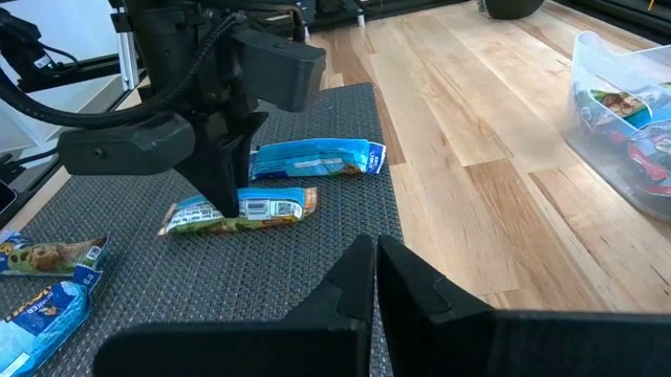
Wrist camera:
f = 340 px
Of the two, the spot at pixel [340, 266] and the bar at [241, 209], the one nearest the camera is the spot at pixel [340, 266].
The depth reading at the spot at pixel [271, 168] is 12.3 in.
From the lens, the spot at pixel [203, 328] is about 1.4 in away.
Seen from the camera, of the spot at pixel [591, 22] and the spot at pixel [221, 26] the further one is the spot at pixel [591, 22].
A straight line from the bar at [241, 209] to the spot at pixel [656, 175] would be 11.0 in long.
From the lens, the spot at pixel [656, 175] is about 8.1 in away.
